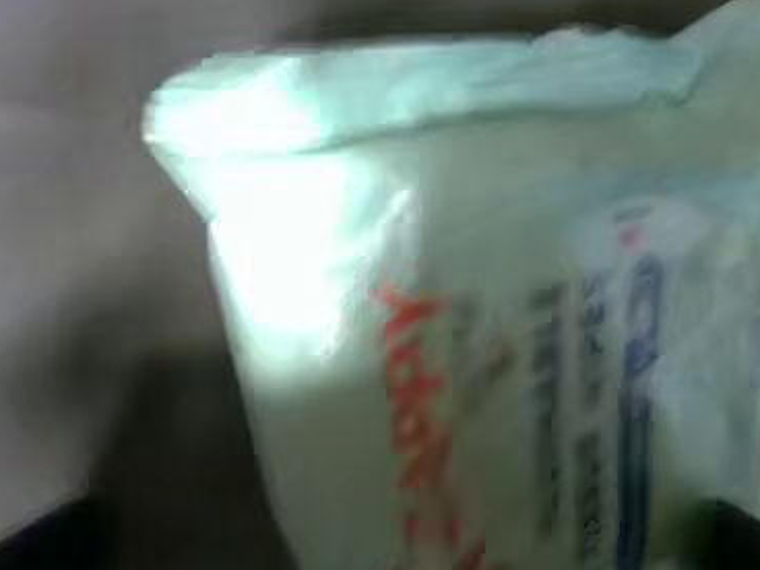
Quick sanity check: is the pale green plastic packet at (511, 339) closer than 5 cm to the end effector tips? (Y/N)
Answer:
Y.
